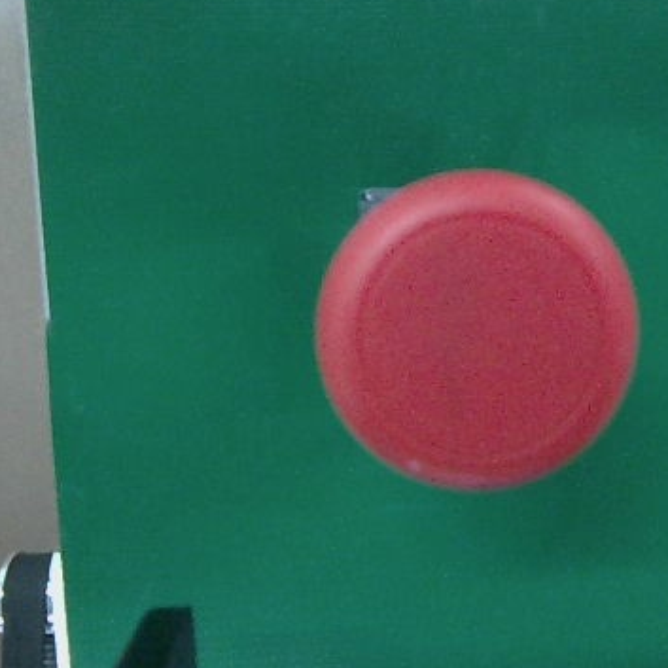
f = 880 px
<question>Wrist camera view: which way, up or down, to aim the gripper at the red button?</question>
<answer>up</answer>
<question>lateral delta fingertips to the red button
[inches]</question>
<answer>right 0.1</answer>
<question>What distance separates the red button from the camera, in inches? Just the number.</question>
<answer>5.3</answer>
